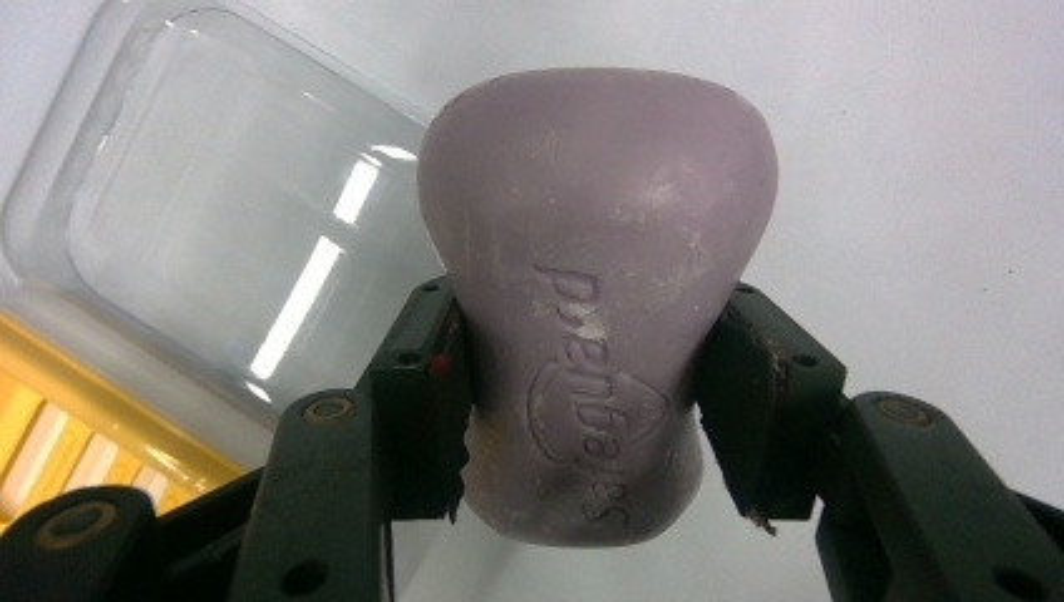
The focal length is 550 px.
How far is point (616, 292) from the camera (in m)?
0.07
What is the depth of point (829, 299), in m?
0.15
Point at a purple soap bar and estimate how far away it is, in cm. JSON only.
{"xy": [595, 171], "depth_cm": 6.5}
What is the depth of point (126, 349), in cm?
15.5
